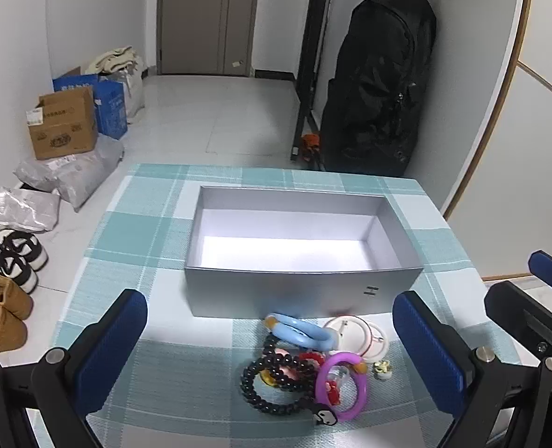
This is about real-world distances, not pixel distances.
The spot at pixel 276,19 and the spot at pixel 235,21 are 33.8 centimetres apart.
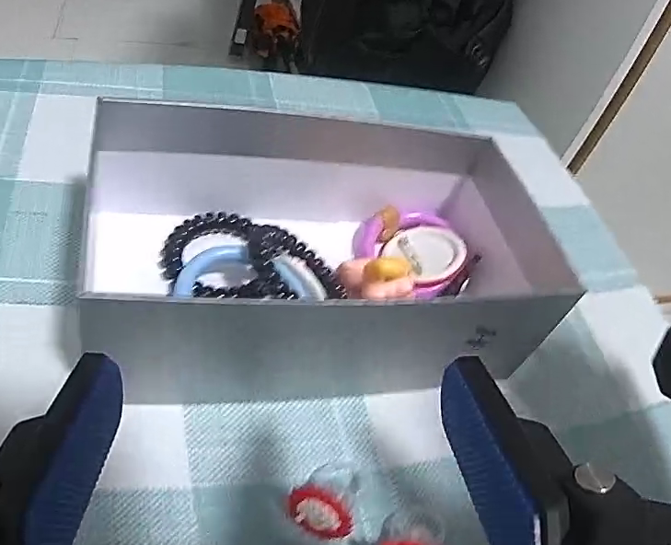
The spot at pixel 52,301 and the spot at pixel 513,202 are 20.1 centimetres apart.
